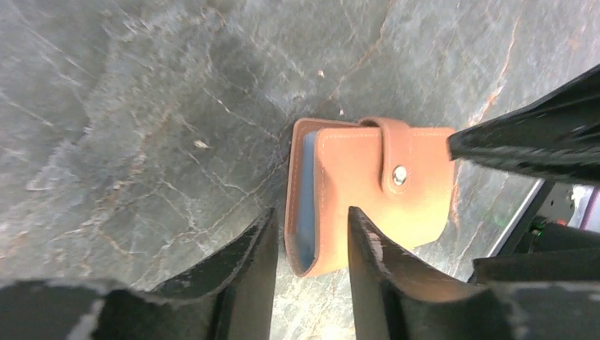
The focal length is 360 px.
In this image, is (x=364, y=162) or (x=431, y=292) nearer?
(x=431, y=292)

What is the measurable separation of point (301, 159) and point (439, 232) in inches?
4.36

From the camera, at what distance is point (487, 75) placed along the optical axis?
27.2 cm

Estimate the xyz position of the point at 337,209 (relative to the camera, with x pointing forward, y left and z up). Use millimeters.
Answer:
(161, -17, -18)

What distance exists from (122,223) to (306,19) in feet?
0.408

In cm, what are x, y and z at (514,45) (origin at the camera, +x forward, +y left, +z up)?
(28.9, -18.1, 10.5)

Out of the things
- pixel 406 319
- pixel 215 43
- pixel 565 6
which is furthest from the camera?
pixel 565 6

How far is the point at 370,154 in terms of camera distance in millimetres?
169

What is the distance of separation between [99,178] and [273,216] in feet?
0.218

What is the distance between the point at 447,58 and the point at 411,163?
101 mm

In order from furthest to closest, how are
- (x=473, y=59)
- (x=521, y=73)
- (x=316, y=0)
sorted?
(x=521, y=73)
(x=473, y=59)
(x=316, y=0)

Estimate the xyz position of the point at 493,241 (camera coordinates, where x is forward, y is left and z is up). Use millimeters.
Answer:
(308, -173, -64)

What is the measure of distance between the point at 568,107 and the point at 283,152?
0.117 meters

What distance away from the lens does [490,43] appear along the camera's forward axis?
0.269m

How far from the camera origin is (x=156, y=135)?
0.144m

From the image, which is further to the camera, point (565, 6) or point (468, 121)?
point (565, 6)

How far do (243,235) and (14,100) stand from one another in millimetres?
87

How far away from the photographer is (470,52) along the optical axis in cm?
25.5

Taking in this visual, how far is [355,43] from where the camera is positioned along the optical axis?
19.4 cm

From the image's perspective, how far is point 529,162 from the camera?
107 mm

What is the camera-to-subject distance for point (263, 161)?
0.172 metres

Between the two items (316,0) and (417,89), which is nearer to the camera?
(316,0)

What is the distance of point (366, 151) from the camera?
167mm
